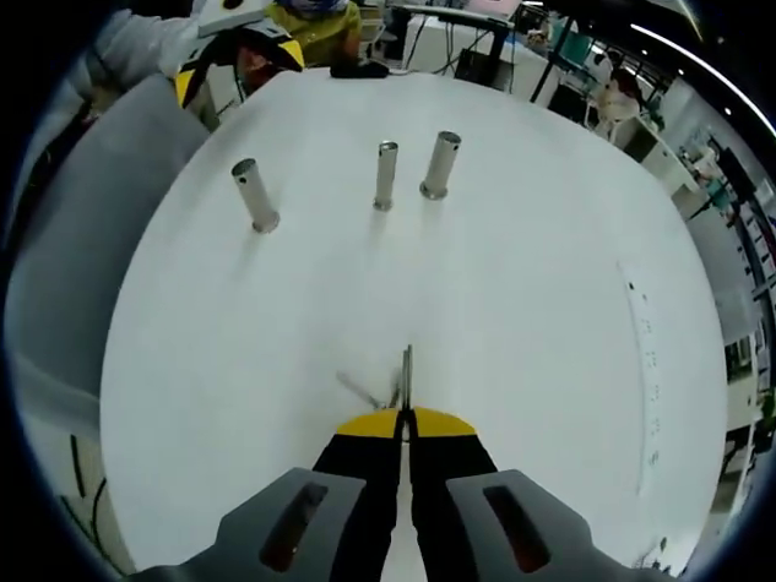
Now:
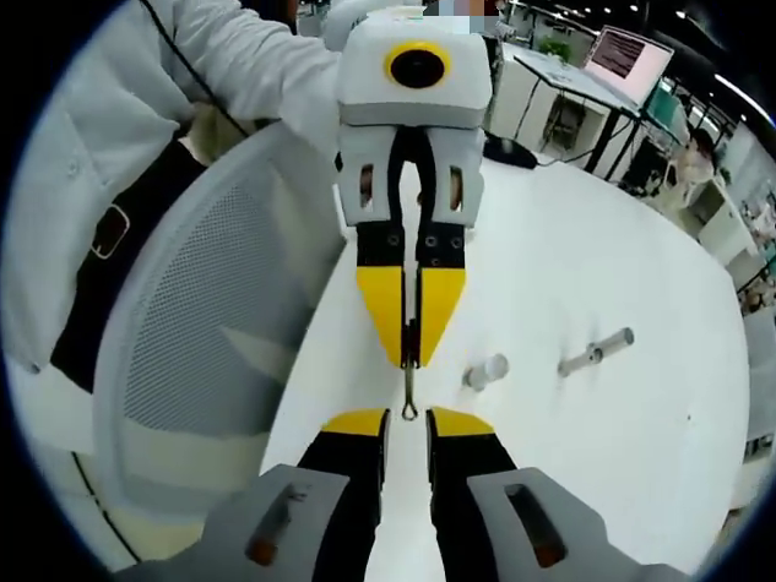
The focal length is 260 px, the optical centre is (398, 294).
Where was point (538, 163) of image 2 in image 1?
[390, 73]
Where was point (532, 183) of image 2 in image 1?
[382, 89]
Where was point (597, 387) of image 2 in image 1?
[446, 223]
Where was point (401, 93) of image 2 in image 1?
moved
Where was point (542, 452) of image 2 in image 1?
[360, 296]
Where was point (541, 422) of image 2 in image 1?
[352, 257]
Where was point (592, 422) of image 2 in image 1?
[446, 261]
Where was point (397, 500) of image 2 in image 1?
[188, 365]
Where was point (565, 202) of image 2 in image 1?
[413, 94]
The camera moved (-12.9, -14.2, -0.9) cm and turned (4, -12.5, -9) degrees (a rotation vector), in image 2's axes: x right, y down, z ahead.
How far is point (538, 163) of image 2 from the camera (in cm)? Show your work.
Match in image 1: (390, 73)
Lens distortion: too large to triangulate
Depth by eye: about 39.3 cm
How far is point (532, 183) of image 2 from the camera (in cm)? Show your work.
Match in image 1: (382, 89)
Lens distortion: too large to triangulate
Depth by eye: about 36.7 cm
